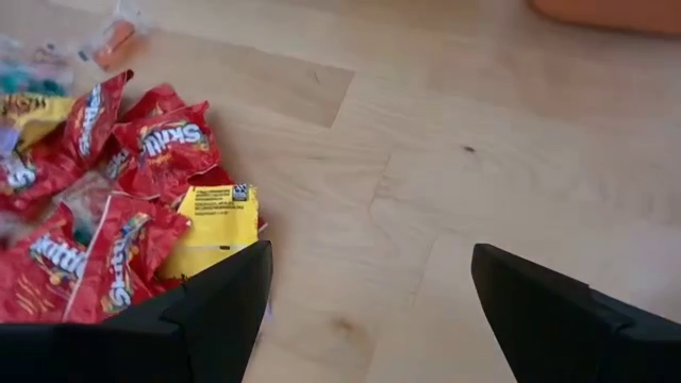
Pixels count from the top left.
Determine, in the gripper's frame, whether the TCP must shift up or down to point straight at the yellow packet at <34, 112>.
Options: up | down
up
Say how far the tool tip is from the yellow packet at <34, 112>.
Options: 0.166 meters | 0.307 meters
0.307 meters
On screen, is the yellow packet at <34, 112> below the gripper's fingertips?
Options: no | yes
no
